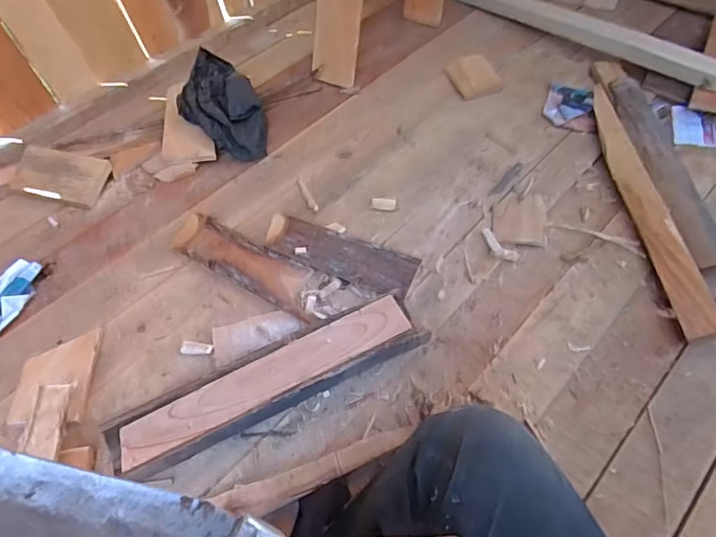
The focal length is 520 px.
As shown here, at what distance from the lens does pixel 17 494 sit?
15.6 centimetres

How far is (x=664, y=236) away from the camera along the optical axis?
0.783 m

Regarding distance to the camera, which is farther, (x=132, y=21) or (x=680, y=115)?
(x=132, y=21)

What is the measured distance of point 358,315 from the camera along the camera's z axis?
0.707 metres

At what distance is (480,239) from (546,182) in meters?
0.183

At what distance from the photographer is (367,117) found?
3.480ft

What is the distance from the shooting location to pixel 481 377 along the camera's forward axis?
70.7cm

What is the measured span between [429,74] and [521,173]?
1.116 feet

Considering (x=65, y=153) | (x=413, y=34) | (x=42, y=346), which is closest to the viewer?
(x=42, y=346)

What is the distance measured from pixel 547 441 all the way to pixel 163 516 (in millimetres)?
575

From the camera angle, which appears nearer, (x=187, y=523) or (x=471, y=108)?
(x=187, y=523)

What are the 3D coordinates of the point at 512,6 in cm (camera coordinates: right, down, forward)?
(36.6, -61.9, 123.6)

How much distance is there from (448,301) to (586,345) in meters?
0.197

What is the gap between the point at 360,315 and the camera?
27.80 inches

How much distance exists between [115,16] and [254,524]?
1180 millimetres

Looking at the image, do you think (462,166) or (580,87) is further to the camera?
(580,87)

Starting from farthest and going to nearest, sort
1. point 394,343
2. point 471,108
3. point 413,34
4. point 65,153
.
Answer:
point 413,34
point 471,108
point 65,153
point 394,343

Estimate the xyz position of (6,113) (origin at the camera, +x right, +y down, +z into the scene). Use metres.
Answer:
(-0.669, -0.295, 0.991)

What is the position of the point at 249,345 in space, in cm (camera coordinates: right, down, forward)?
(-15.5, 11.0, 74.3)

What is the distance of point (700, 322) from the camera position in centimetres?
69.1

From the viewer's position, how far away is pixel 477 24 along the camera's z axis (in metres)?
1.255

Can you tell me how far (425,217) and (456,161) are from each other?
150mm

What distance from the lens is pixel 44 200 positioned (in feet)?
3.054
